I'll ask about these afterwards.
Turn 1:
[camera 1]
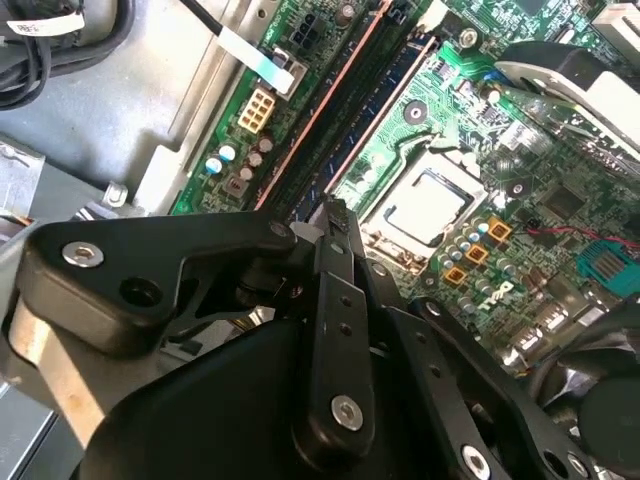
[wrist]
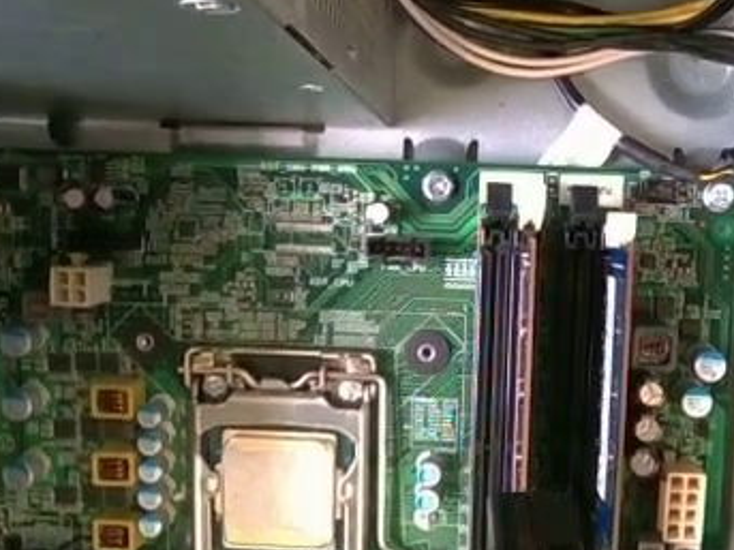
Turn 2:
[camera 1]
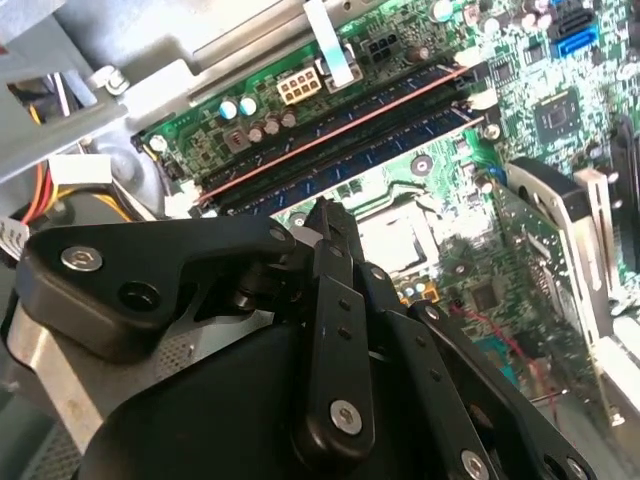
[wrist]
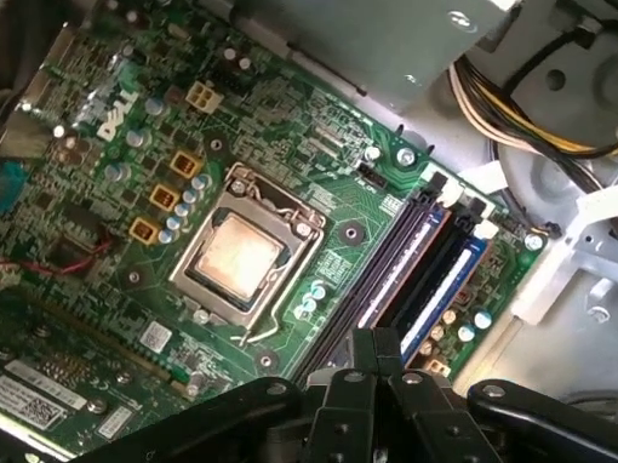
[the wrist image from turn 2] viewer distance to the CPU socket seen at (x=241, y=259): 22.5 centimeters.
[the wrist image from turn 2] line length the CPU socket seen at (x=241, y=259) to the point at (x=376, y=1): 14.3 centimeters.
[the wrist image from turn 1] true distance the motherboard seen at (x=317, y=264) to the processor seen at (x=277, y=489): 6.0 centimeters.
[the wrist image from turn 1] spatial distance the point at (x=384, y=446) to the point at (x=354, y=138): 8.2 centimeters.
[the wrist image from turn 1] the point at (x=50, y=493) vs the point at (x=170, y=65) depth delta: 10.1 centimeters.
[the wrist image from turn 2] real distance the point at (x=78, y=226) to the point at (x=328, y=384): 16.5 centimeters.
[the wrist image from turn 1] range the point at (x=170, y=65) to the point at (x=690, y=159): 14.1 centimeters.
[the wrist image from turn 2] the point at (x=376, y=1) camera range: 10.8 centimeters.
